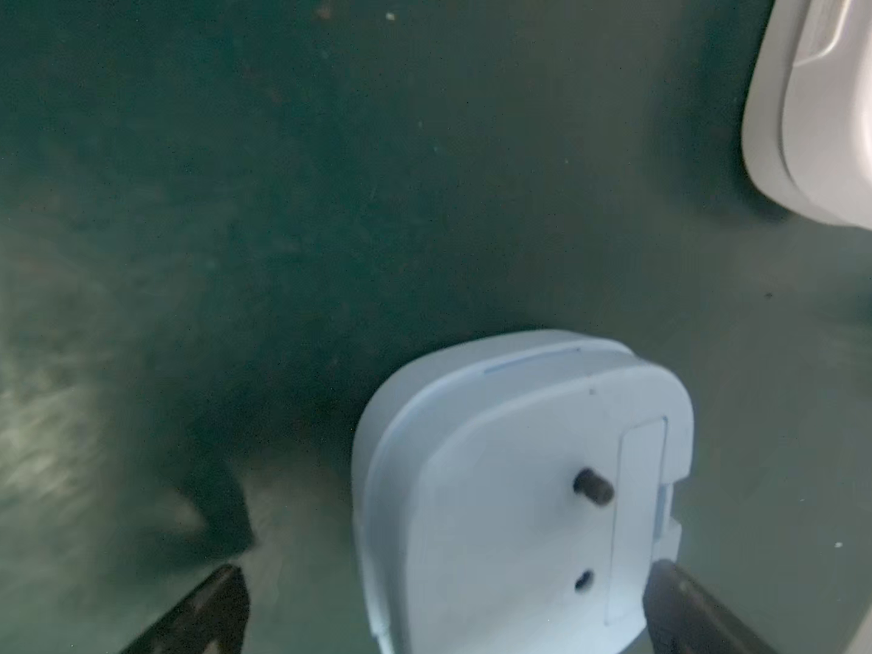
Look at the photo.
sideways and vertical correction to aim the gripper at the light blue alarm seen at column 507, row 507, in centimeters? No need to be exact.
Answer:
That's 2 cm right and 2 cm up.
